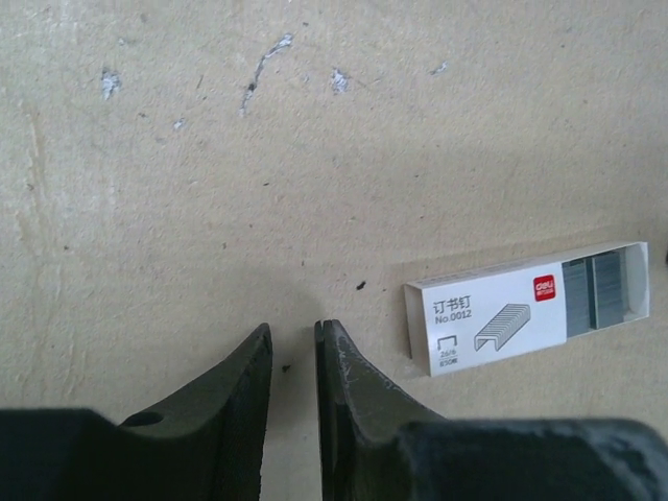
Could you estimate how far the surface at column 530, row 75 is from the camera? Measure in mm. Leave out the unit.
165
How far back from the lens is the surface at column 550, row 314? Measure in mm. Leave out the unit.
158
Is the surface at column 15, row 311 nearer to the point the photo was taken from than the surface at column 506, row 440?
no
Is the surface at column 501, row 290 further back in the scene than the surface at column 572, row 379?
no
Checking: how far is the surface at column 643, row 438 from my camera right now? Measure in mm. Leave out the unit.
34
